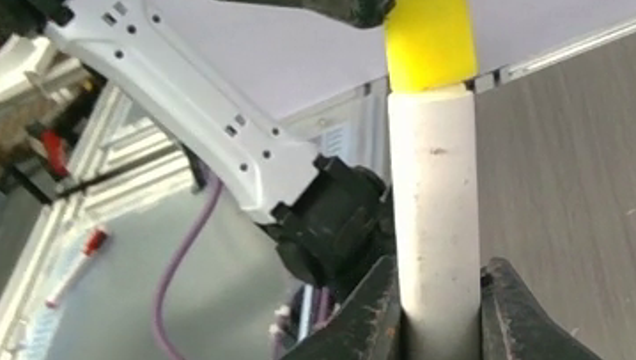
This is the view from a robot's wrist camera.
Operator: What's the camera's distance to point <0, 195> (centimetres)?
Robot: 339.7 cm
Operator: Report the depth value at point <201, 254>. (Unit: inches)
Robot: 34.0 in
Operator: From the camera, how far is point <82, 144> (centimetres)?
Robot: 123.3 cm
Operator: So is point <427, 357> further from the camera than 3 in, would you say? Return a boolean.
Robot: True
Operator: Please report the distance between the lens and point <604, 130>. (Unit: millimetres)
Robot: 648 mm
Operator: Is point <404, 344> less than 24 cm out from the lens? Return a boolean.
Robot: True
